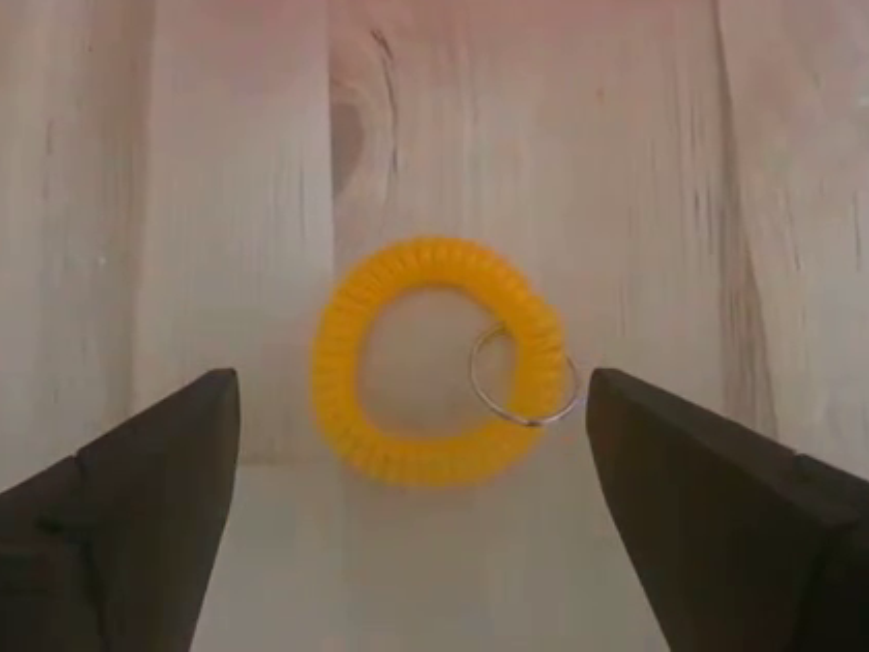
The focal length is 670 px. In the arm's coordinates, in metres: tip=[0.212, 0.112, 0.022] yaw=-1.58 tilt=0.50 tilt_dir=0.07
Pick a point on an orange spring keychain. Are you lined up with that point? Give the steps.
Orange spring keychain: at (423, 357)
Going straight down, the gripper lands at: (411, 395)
Error right in the image ≈ 0.003 m
Error up in the image ≈ 0.008 m
Image right, in the arm's axes = (cos(yaw), sin(yaw)) = (cos(-1.58), sin(-1.58)) = (-0.009, -1.000)
Image up, in the arm's axes = (-sin(yaw), cos(yaw)) = (1.000, -0.009)
Move = error right * image right + error up * image up = 0.003 * (-0.009, -1.000) + 0.008 * (1.000, -0.009) = (0.008, -0.003) m
Target = tip + move = (0.212, 0.112) + (0.008, -0.003) = (0.220, 0.109) m
Length of the move = sqrt(0.008^2 + (-0.003)^2) = 0.009 m
Lined up (within 0.02 m)? 0.009 < 0.02, so yes
